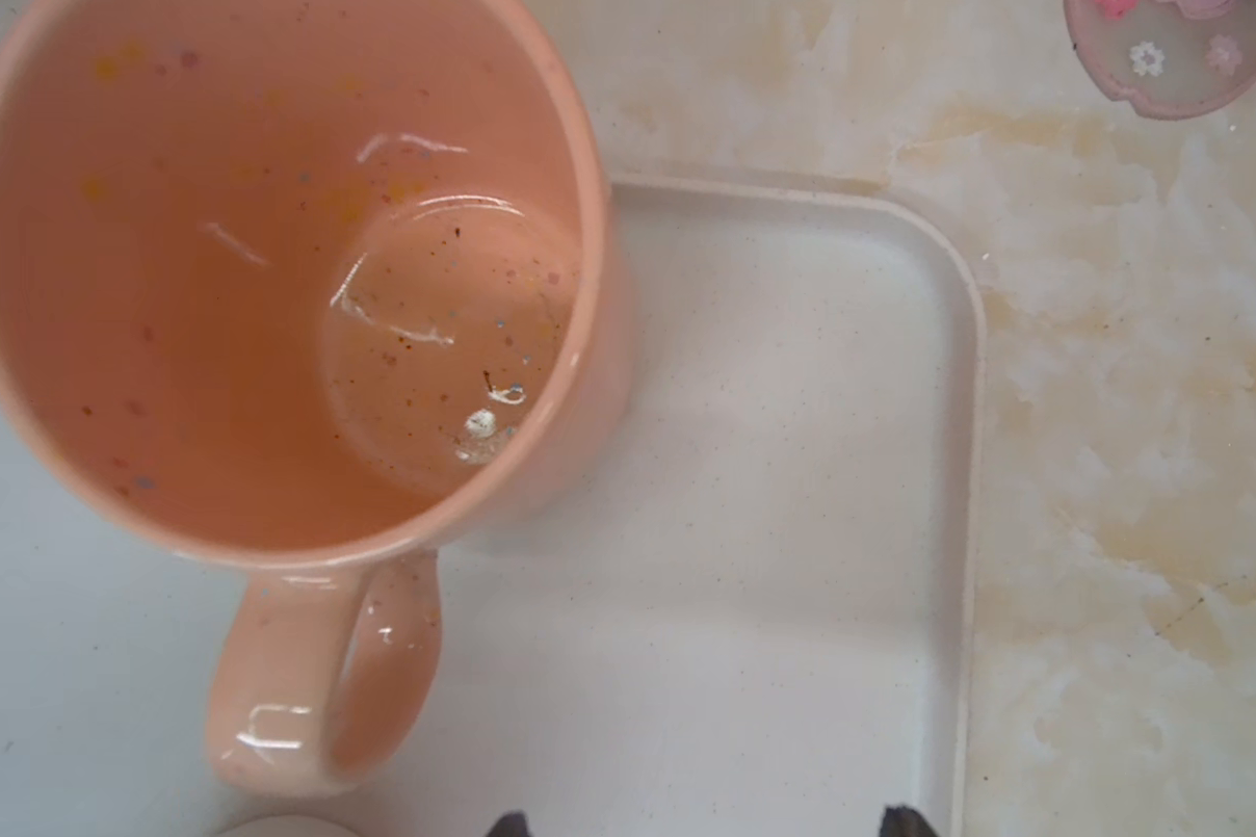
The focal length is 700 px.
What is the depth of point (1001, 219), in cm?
20.2
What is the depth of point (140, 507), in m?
0.099
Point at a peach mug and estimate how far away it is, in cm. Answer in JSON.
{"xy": [345, 213], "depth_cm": 16.8}
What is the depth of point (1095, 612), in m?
0.196
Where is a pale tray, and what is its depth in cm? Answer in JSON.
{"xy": [699, 690], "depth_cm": 18.9}
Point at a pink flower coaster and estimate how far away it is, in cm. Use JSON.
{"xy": [1184, 19], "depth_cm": 20.6}
